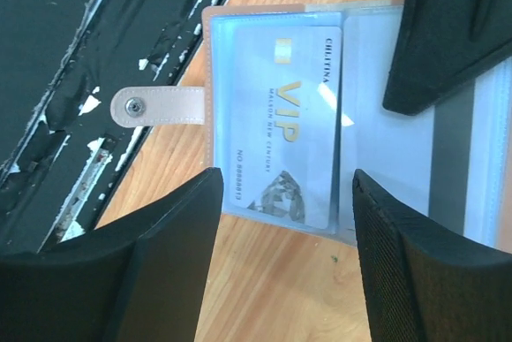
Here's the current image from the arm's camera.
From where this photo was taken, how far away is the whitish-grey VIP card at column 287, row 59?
6.4 in.
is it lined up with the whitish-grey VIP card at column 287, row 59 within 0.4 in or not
No.
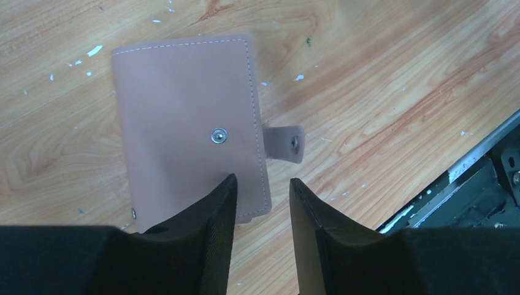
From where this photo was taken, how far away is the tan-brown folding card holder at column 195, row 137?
5.6 in.
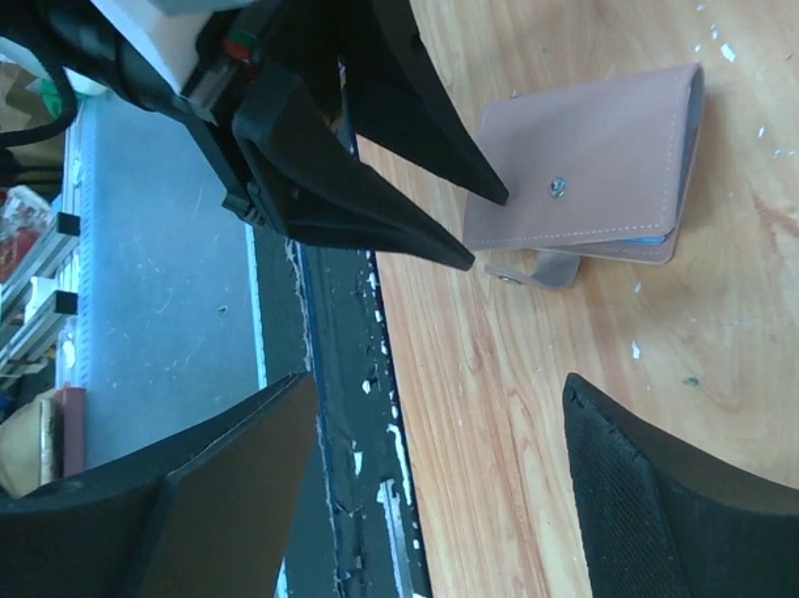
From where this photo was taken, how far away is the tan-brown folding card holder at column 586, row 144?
9.2 in.
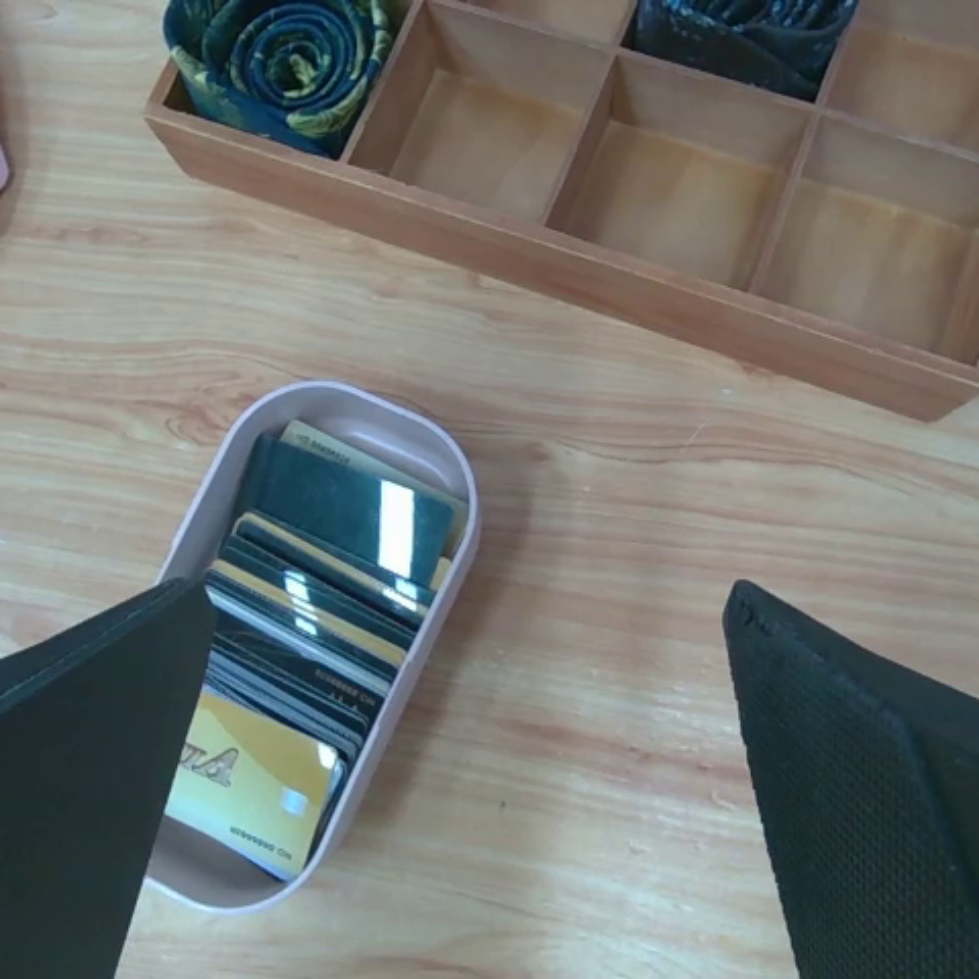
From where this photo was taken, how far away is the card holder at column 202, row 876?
12.2 in.
